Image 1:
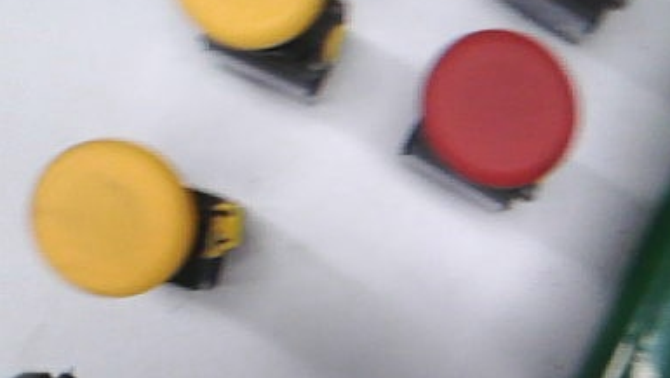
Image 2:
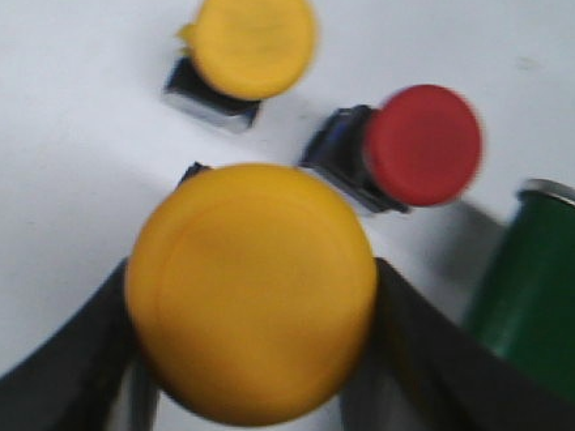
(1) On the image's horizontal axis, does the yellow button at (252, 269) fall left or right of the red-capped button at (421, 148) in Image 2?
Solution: left
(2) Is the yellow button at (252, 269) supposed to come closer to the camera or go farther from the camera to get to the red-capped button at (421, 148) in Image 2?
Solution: farther
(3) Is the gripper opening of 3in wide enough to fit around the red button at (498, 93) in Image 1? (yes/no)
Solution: Yes
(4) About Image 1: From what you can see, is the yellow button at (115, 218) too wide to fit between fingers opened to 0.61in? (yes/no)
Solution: Yes
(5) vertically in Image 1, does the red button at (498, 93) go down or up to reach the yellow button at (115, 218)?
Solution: down
